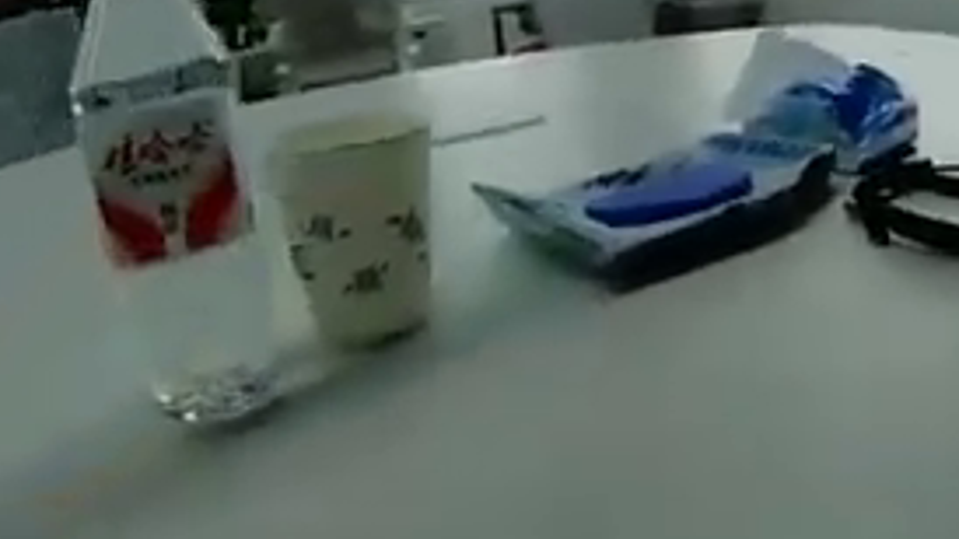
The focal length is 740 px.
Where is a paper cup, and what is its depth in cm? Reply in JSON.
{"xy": [358, 222], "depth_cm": 27.0}
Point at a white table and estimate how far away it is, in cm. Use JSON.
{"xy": [586, 519], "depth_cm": 18.8}
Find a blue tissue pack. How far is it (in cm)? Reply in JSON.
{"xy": [827, 103], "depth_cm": 48.7}
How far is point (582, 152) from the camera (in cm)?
58.7
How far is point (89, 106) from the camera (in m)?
0.194
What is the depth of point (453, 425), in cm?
23.7
